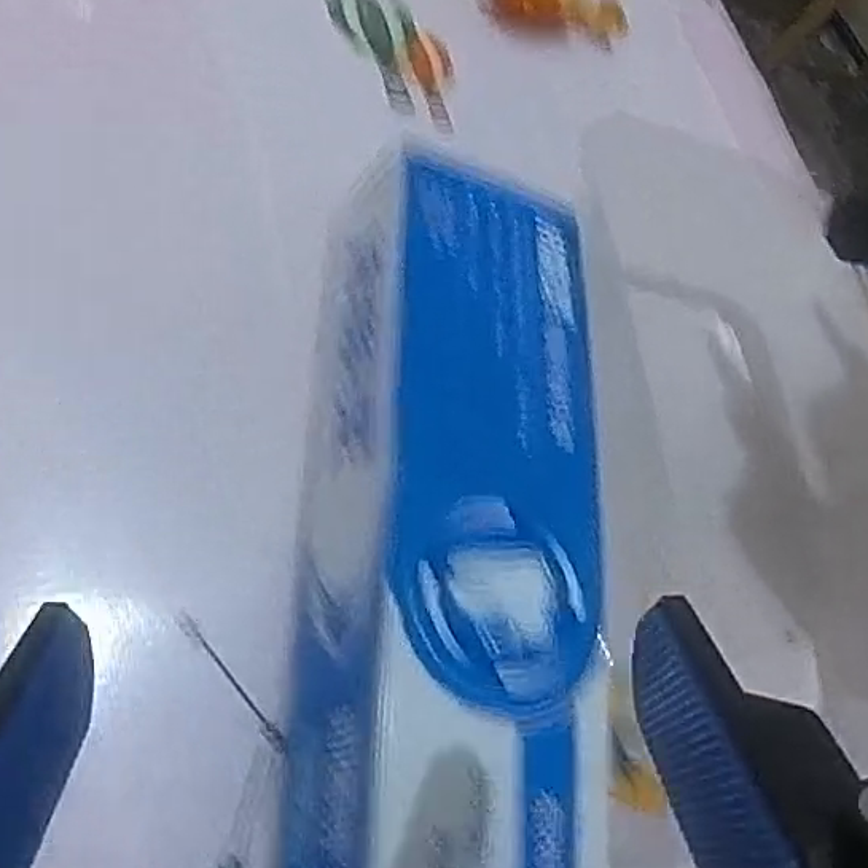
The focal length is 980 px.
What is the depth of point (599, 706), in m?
0.152
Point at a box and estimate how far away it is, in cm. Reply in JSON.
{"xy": [445, 793], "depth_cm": 13.5}
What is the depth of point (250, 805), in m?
0.152
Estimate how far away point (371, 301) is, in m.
0.188
